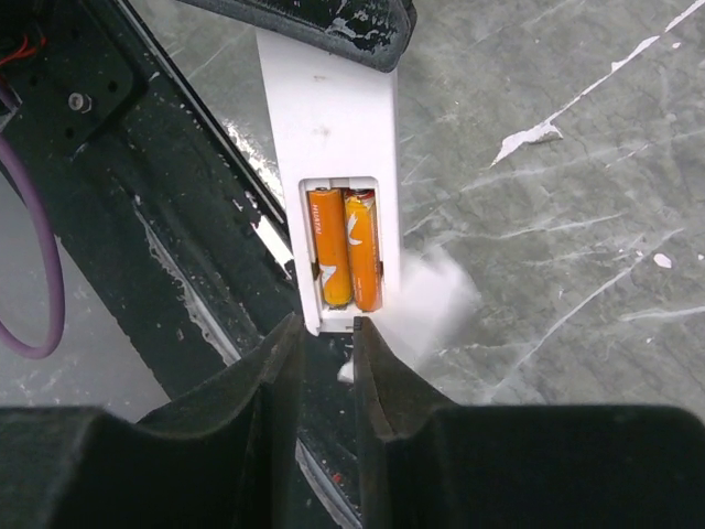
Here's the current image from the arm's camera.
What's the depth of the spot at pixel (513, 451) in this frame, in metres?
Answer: It's roughly 0.031 metres from the lens.
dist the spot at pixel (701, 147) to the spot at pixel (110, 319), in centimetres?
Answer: Approximately 32.7 centimetres.
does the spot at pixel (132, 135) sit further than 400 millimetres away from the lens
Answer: no
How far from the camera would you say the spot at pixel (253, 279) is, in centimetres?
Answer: It's about 27.1 centimetres away.
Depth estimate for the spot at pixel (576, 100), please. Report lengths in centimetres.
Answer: Somewhere near 22.5 centimetres.
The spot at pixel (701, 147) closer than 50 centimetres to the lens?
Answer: yes
